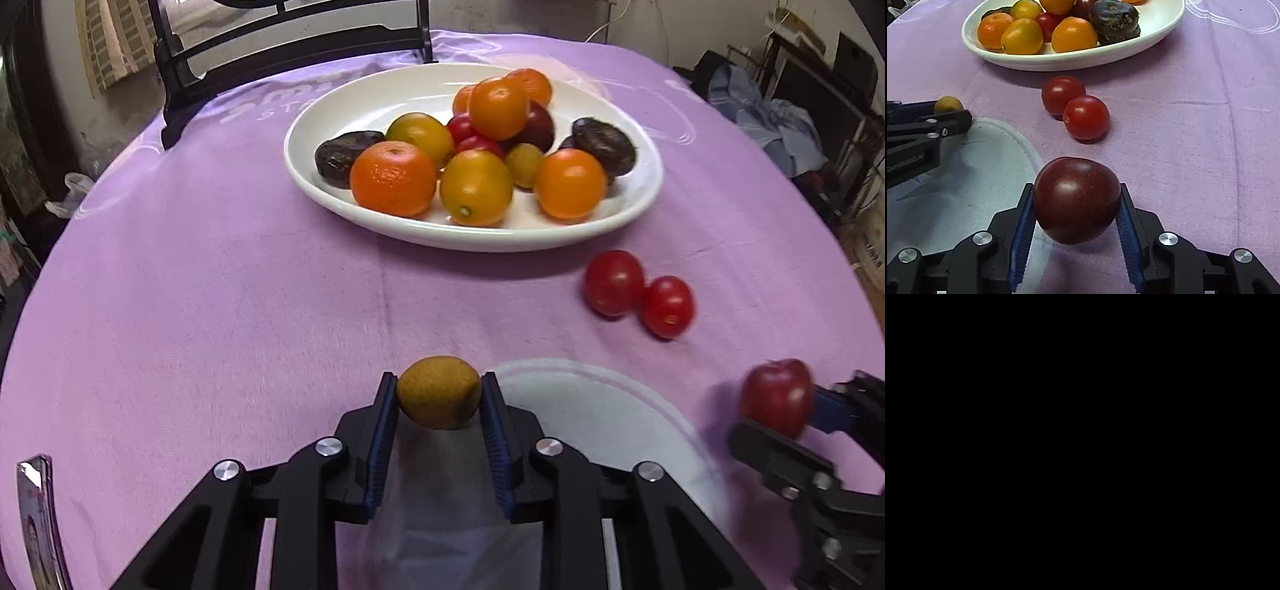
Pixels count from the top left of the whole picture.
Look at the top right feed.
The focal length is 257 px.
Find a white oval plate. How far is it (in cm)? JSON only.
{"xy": [1162, 30], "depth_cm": 19.4}
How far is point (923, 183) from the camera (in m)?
0.17
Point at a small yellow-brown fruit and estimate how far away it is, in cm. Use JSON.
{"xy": [948, 105], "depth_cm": 19.6}
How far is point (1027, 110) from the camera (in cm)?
20.3
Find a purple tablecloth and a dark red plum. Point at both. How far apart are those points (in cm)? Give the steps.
Purple tablecloth: at (1262, 134), depth ≈ 15.3 cm
Dark red plum: at (1076, 205), depth ≈ 9.3 cm
Offset across the image ≈ 13.9 cm
Depth offset = 15.3 − 9.3 = 6.0 cm
Straight-line distance = √(offset across the image² + depth offset²) = √(13.9² + 6.0²) = 15.1 cm
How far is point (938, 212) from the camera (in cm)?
15.2
